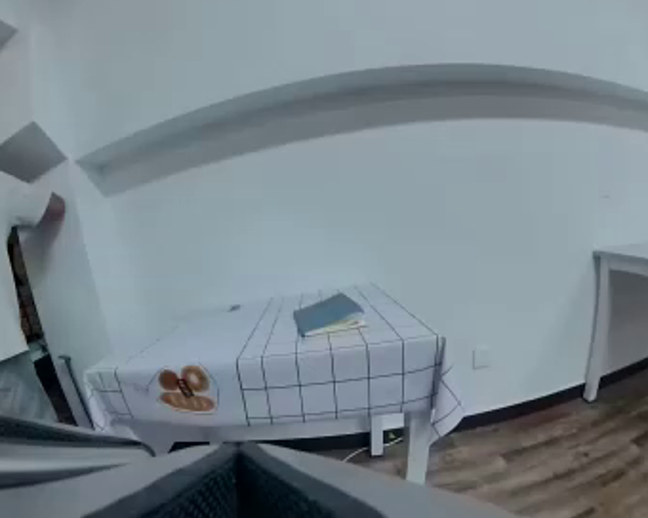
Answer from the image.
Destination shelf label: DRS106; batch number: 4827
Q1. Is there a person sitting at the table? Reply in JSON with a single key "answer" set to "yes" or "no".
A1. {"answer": "no"}

Q2. What's the camera's distance to the point at (246, 35)? Answer in a sentence.
A2. The point at (246, 35) lies at roughly 878 mm from the camera.

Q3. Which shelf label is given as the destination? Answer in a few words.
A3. DRS106

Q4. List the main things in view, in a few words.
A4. Tables, tablecloth, book, wall, wooden floor

Q5. How far from the camera would you say the point at (292, 398) is? Answer in a sentence.
A5. The camera sees the point at (292, 398) at a depth of 520 mm.

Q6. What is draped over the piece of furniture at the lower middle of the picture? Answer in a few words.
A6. A white checked tablecloth

Q7. Is the cloth at (271, 370) in front of the point at (252, 105), as seen from the camera? True or false?
A7. True.

